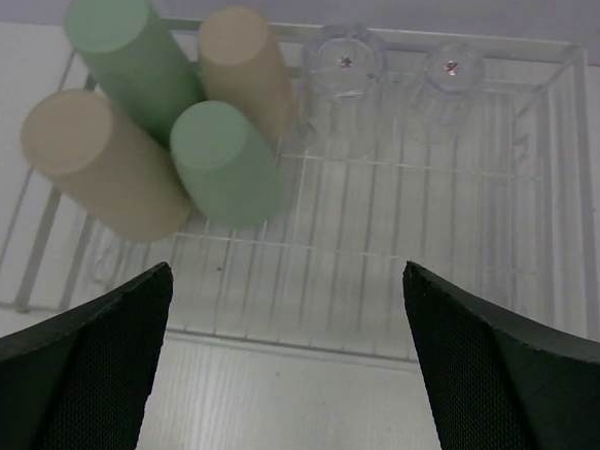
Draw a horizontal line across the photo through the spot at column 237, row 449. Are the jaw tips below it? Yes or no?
No
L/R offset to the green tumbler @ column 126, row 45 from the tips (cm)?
Left by 10.7 cm
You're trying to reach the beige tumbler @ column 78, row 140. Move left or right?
Left
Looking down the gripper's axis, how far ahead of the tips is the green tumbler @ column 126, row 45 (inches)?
7.1 in
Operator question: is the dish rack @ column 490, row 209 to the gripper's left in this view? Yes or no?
No
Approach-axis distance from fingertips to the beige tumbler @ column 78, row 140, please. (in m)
0.116 m
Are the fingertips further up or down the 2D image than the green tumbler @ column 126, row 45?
Down
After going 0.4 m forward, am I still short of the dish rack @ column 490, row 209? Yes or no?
No
